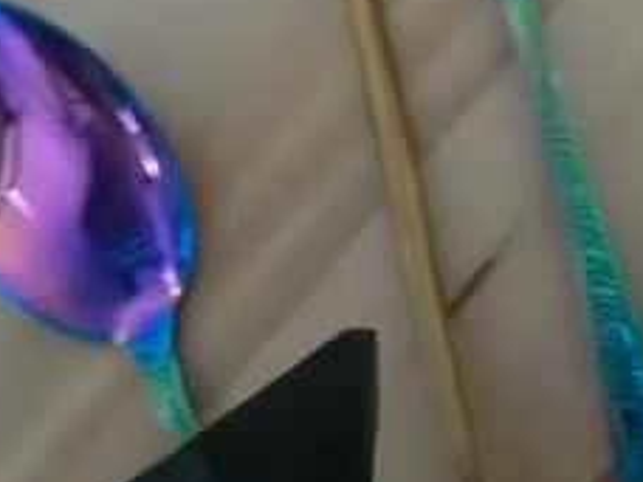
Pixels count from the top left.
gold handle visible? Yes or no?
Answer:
Yes
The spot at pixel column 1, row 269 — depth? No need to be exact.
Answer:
16 centimetres
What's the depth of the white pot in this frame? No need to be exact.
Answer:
Can't see any white pot
